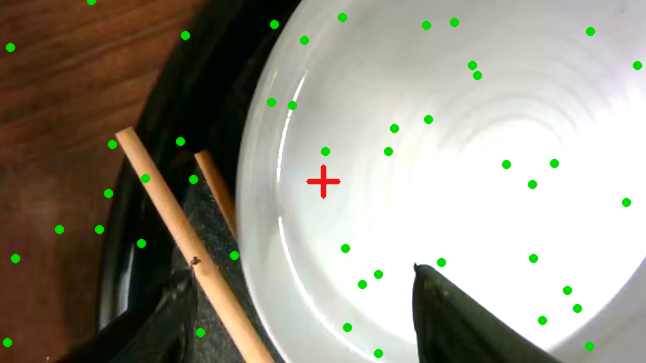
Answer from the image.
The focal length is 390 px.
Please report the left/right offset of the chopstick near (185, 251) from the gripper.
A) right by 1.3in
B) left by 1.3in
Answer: B) left by 1.3in
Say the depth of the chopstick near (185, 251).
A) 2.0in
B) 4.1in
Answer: B) 4.1in
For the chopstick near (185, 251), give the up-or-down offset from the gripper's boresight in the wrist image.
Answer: up by 0.1in
